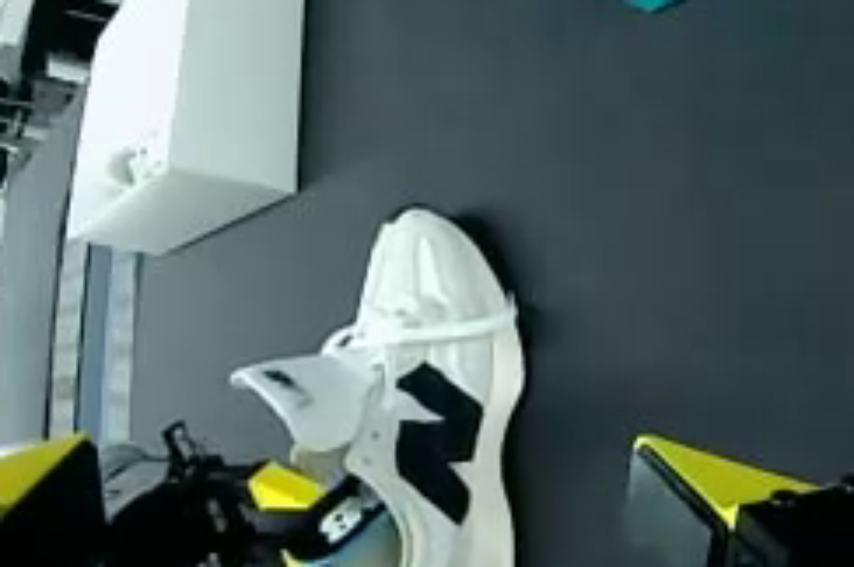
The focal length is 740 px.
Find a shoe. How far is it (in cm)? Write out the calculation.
Pixel: (404, 404)
Edges: (294, 466), (520, 392)
Size in the image = √((520 − 294)² + (466 − 392)²) = 238 px
Physical size ≈ 14.8 cm
Distance = focal length × physical size ÷ size in the image = 740 × 14.8 ÷ 238 = 46.0 cm
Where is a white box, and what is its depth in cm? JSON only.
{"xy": [194, 71], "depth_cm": 68.5}
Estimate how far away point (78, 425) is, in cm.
129.5
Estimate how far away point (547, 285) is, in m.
0.455
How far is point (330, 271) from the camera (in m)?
0.656
